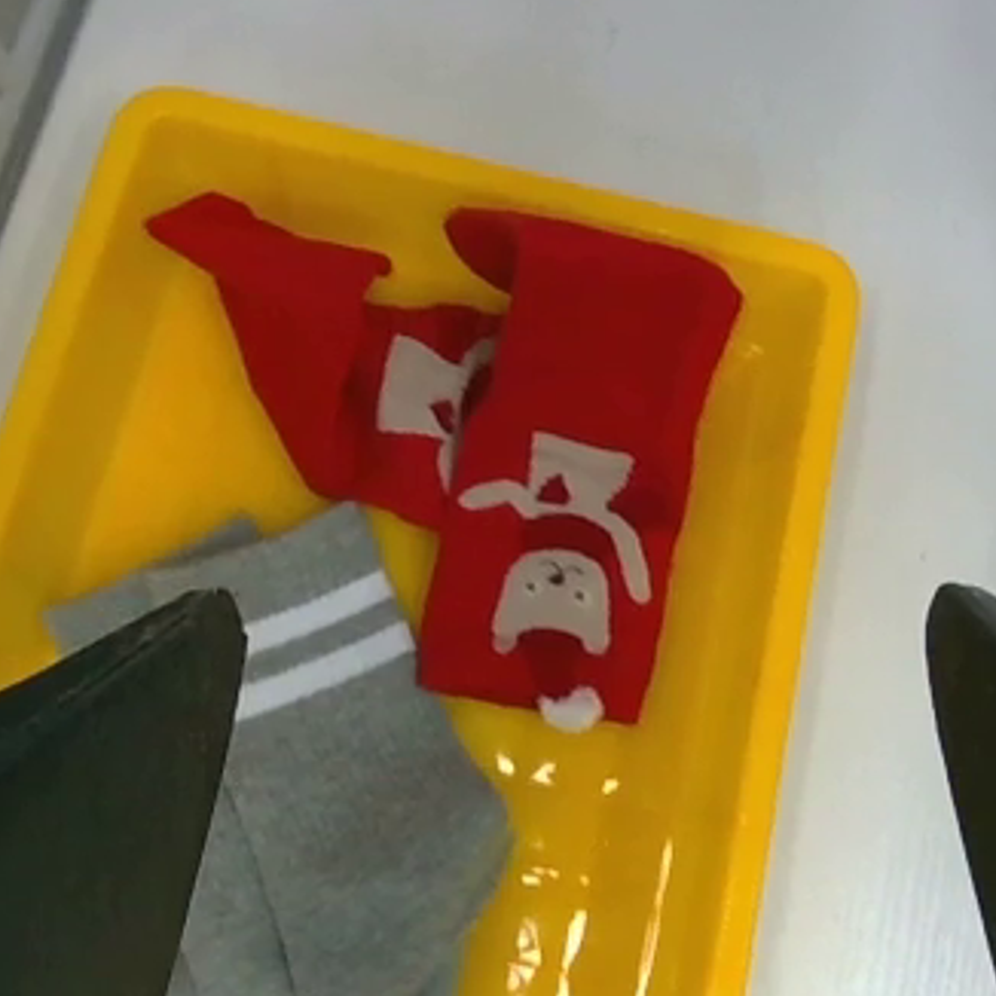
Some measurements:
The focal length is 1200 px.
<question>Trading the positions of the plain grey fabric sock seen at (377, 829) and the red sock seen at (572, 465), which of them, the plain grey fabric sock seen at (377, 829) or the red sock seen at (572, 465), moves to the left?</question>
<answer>The red sock.</answer>
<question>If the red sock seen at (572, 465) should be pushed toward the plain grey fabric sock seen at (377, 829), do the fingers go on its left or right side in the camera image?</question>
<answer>Right.</answer>
